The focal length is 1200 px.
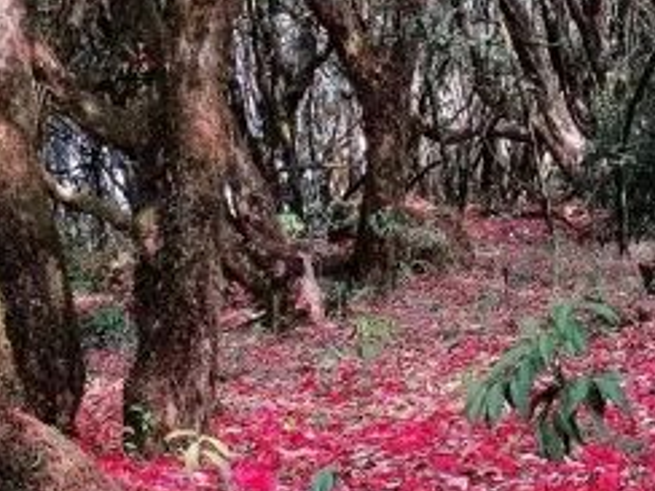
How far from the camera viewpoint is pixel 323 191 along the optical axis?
18.6 m

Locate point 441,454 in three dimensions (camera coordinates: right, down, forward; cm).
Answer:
(44, 80, 457)

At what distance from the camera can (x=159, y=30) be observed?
537 centimetres

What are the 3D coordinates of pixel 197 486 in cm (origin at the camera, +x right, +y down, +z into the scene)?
(-43, 80, 404)

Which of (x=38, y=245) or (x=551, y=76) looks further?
(x=551, y=76)

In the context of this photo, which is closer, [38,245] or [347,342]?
[38,245]

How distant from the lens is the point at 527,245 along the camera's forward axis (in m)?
13.9

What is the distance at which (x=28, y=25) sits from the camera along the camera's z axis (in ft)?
16.5

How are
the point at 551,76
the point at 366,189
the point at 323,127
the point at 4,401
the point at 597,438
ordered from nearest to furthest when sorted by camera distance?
the point at 4,401 → the point at 597,438 → the point at 366,189 → the point at 551,76 → the point at 323,127

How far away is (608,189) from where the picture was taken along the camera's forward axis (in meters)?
13.8

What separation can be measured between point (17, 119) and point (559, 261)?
7318 mm

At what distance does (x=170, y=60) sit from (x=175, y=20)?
166 millimetres

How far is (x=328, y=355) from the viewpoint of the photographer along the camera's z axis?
7.85 meters

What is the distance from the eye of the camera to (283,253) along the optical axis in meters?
9.95

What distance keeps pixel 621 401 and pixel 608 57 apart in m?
12.8

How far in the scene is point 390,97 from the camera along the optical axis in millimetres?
10523

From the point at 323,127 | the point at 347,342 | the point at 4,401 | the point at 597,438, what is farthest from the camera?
the point at 323,127

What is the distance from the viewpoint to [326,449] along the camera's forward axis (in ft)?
16.0

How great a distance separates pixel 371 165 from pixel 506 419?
18.6ft

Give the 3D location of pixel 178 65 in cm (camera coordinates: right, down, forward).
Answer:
(-60, -73, 495)

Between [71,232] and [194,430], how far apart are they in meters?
14.2

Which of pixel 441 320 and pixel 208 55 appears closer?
pixel 208 55

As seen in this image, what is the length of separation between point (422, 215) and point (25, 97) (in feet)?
24.7
